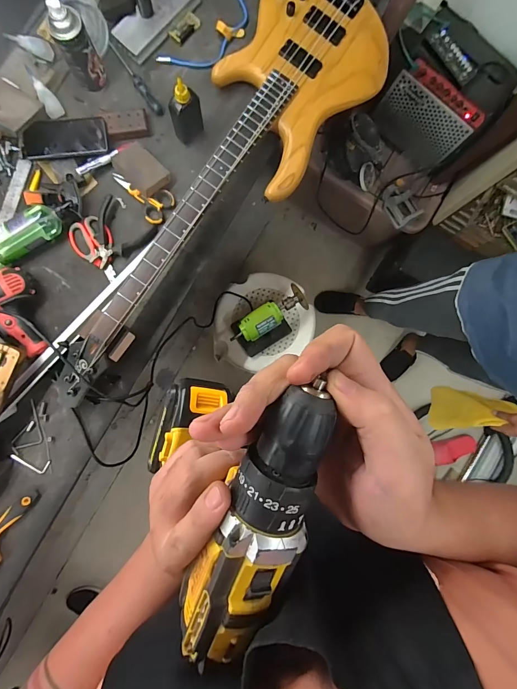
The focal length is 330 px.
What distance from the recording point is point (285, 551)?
0.604ft

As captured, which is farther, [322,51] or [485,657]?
[322,51]

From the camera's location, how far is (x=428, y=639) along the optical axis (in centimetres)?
18.8

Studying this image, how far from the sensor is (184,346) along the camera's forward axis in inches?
57.61

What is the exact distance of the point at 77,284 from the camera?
0.71 m

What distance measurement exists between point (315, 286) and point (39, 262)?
1.08 metres

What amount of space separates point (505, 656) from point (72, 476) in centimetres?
75.3

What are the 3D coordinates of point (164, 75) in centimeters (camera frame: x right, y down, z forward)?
(-20.6, -58.5, 73.2)

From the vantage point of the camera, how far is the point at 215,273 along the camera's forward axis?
4.732 feet

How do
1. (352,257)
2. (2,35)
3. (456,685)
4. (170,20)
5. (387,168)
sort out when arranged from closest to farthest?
(456,685) < (2,35) < (170,20) < (387,168) < (352,257)

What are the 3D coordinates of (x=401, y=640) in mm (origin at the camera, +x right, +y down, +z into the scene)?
(83, 173, 191)

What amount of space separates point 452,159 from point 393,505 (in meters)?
1.25

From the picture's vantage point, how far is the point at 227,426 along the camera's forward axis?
169 millimetres

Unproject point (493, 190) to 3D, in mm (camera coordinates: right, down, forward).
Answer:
(651, -427, 940)

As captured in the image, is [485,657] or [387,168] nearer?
[485,657]

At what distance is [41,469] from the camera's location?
69.0 cm

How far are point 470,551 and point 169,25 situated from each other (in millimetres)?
1033

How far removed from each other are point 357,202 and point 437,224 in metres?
0.29

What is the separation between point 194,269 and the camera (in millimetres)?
730

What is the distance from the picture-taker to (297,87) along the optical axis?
0.70m

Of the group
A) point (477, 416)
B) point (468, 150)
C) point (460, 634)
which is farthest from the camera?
point (468, 150)

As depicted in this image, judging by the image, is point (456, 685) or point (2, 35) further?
point (2, 35)

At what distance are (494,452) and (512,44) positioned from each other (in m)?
1.39
